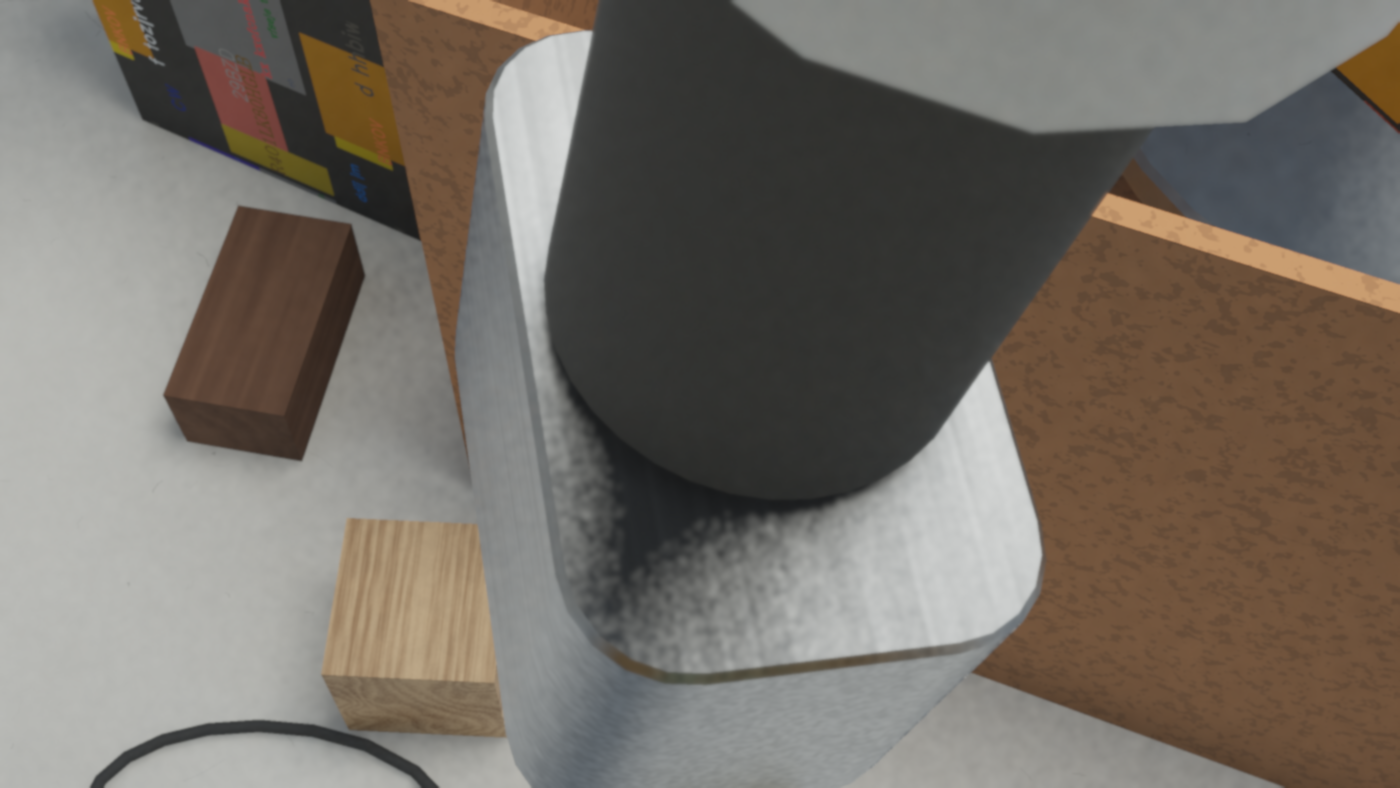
(1) Does the spot at pixel (797, 593) appear closer to the camera than the block seen at (267, 333) in this picture? Write 1 for yes and 0 for no.
Solution: 1
(2) What is the depth value of the spot at pixel (1342, 110)?
Solution: About 48.4 cm
(3) What is the distance between the camera and the spot at pixel (315, 255)?
Solution: About 51.9 cm
